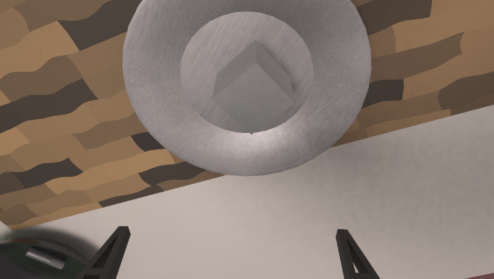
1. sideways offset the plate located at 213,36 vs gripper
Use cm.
Estimate: 2.3cm left.
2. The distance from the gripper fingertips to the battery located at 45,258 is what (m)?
It's 0.373m.
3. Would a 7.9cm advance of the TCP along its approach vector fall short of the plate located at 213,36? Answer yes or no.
Yes
